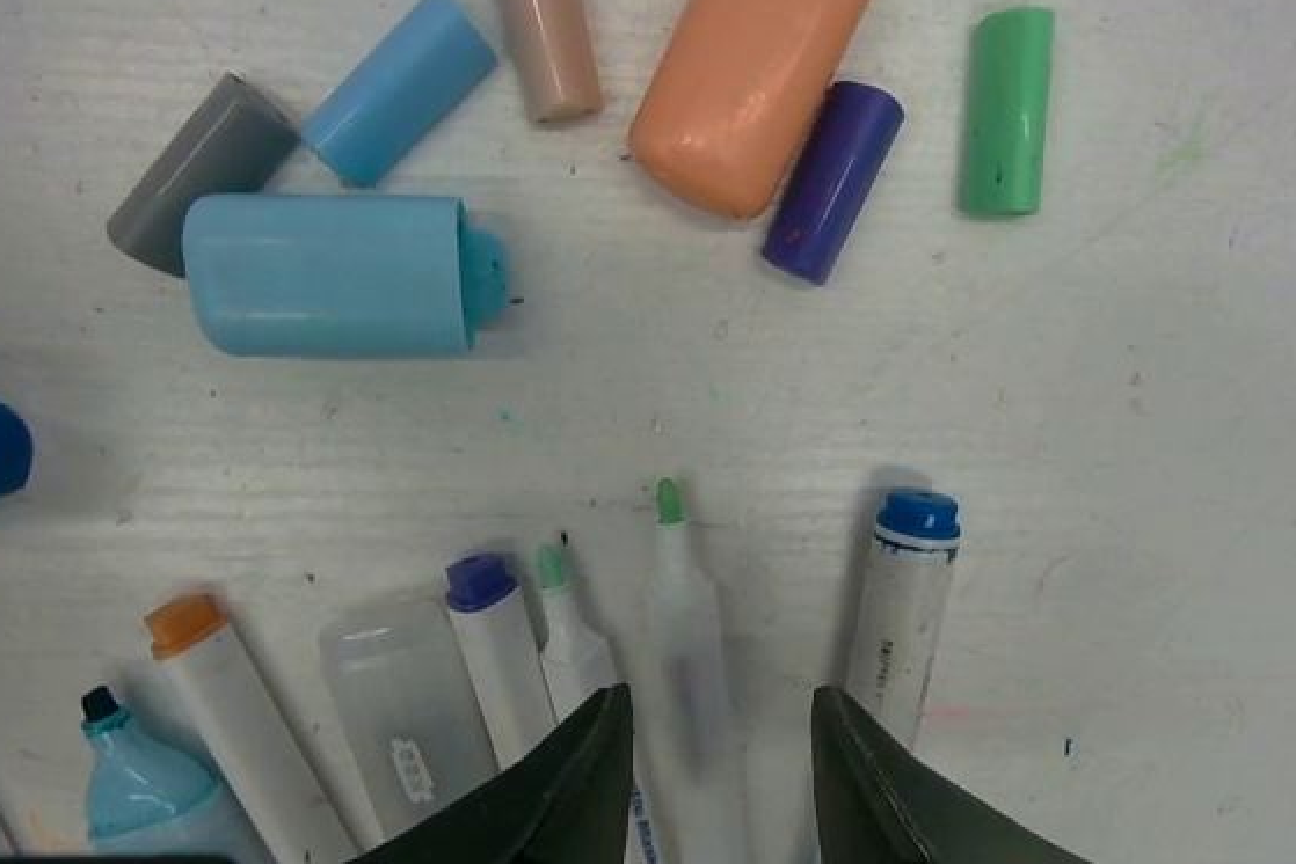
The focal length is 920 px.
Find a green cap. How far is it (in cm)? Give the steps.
Pixel: (1005, 72)
Opposite edges: (968, 108), (1047, 114)
Span in the image = √((1047 - 968)² + (114 - 108)²) = 79 px
Real span ≈ 1.2 cm
Distance = focal length · real span / span in the image = 920 · 1.2 / 79 = 14.0 cm
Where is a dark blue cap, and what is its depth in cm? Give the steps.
Pixel: (856, 126)
Opposite edges: (787, 272), (874, 88)
Span in the image = √((874 - 787)² + (272 - 88)²) = 204 px
Real span ≈ 3.0 cm
Distance = focal length · real span / span in the image = 920 · 3.0 / 204 = 13.5 cm
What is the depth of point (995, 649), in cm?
18.2
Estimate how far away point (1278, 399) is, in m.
0.172
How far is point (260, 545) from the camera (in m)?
0.160
